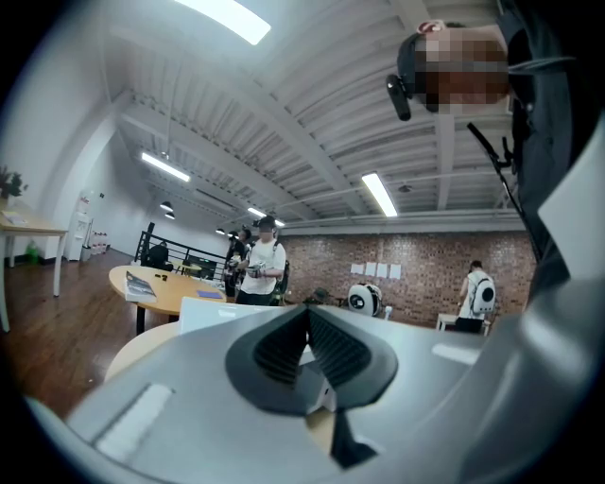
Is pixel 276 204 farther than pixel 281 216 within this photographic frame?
No

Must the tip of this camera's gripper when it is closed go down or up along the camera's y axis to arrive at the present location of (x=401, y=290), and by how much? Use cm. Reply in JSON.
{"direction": "down", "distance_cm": 98.7}

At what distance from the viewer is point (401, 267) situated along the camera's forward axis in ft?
8.049

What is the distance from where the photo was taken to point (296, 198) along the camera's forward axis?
347.2 cm

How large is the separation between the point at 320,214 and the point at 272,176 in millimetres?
1836

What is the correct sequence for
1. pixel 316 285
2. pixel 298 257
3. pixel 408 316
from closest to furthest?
1. pixel 408 316
2. pixel 316 285
3. pixel 298 257

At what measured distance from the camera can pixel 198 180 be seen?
327.1cm

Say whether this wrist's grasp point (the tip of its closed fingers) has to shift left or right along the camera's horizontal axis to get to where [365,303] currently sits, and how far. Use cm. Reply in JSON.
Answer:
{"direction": "right", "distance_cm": 60.9}

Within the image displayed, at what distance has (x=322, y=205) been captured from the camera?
140.22 inches

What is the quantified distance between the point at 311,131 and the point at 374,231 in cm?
239.5

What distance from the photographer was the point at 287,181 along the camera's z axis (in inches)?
114.11

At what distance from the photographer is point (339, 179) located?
7.252ft

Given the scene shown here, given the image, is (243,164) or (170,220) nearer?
(243,164)

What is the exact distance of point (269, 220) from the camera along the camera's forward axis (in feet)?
4.605

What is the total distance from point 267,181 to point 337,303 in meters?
3.122

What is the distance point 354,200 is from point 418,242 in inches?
60.86

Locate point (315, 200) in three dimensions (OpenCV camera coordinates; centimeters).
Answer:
(29.7, -85.8, 341.1)

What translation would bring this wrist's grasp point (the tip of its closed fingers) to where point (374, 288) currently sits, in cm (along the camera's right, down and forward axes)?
(84.1, 57.3, 142.3)

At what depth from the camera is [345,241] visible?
136.24 inches

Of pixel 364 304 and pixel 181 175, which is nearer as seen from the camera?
pixel 364 304

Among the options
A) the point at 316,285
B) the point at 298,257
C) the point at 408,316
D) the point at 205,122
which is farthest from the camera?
the point at 298,257

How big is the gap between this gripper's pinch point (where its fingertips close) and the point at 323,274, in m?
3.593

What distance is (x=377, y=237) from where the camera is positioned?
296.2cm

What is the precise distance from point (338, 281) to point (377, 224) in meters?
1.581

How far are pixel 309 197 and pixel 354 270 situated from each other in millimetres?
1999

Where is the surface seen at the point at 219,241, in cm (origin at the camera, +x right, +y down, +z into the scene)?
(-296.1, 19.7, 466.9)

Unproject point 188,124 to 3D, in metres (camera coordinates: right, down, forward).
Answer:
(-1.865, -1.825, 1.584)
